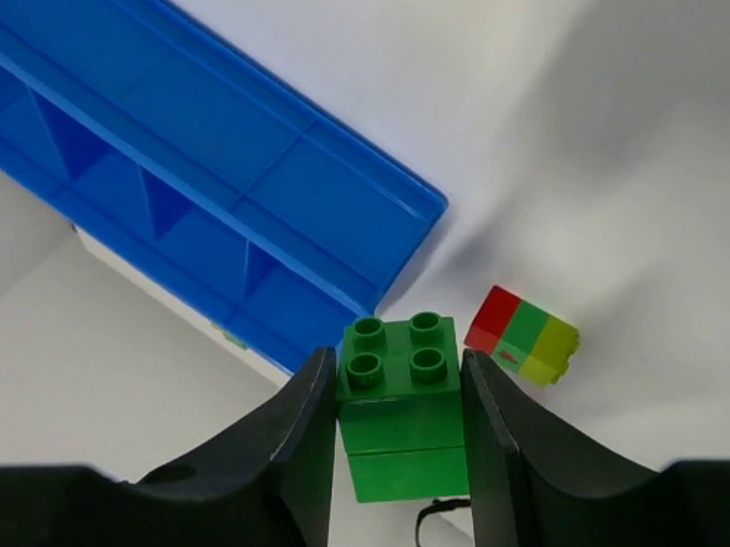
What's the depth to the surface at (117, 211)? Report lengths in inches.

18.2in

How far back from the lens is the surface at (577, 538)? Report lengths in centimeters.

5.1cm

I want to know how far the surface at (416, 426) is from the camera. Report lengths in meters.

0.147m

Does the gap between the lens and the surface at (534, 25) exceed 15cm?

yes

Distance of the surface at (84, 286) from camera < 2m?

yes

